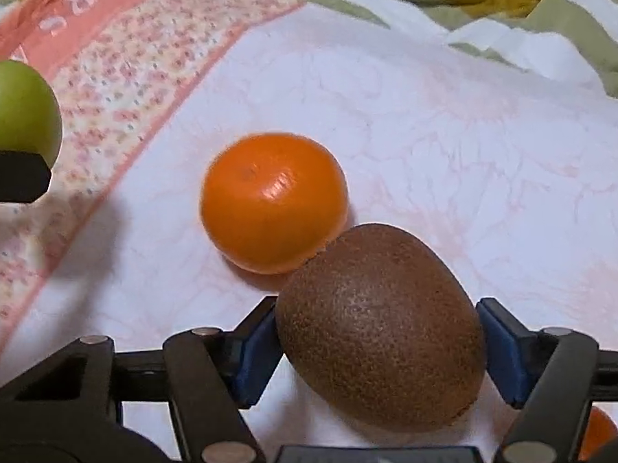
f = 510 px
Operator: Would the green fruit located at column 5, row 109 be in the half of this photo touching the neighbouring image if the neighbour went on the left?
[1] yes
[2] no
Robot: [1]
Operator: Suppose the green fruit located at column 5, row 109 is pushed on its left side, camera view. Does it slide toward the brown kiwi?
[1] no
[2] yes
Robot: [2]
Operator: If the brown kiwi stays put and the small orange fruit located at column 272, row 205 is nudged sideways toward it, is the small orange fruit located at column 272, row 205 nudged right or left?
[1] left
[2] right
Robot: [2]
